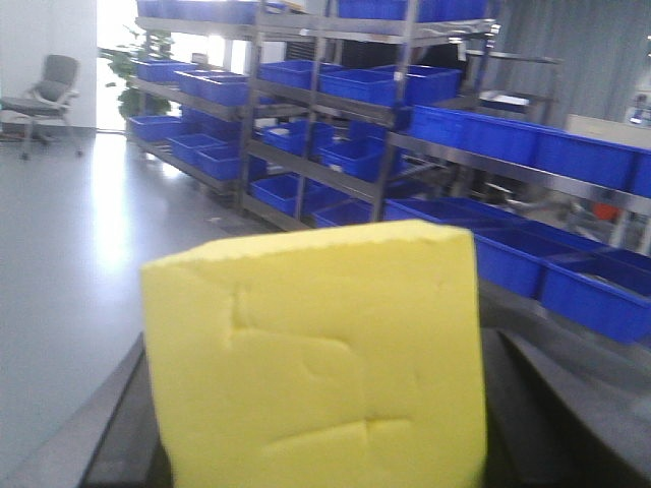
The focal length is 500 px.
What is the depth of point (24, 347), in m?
1.838
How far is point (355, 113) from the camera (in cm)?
272.2
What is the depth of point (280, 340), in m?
0.077
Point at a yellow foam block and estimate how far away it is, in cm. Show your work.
Pixel: (315, 346)
Edges: (150, 374), (480, 351)
Size in the image = sqrt((480 - 150)**2 + (374 - 351)**2) = 331 px
Real size ~ 5.3 cm
Depth = focal length * real size / size in the image = 500 * 5.3 / 331 = 8.0 cm
